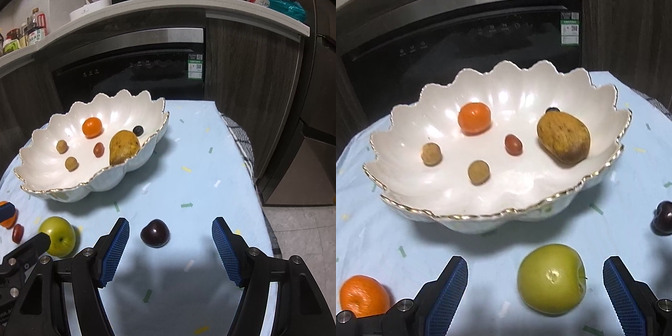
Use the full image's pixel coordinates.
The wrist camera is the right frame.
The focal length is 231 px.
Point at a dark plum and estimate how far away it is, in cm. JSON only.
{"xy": [666, 217], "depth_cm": 17.6}
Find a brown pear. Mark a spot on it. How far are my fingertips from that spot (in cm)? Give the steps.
Where the fingertips would meet: pixel (534, 260), depth ≈ 13.1 cm
Brown pear: pixel (564, 136), depth ≈ 22.5 cm
Ahead = object depth − fingertip depth = 22.5 − 13.1 = 9.4 cm
Right of the fingertips ≈ 2.9 cm
Down from the fingertips ≈ -9.9 cm
Total distance = √(ahead² + right² + down²) = √(9.4² + 2.9² + (-9.9)²) = 14.0 cm
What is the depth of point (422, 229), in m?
0.209
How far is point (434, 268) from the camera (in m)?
0.182
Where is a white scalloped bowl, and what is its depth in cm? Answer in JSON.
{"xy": [448, 203], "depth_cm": 21.2}
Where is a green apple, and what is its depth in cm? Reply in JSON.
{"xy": [551, 279], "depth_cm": 13.1}
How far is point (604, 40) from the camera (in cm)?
44.1
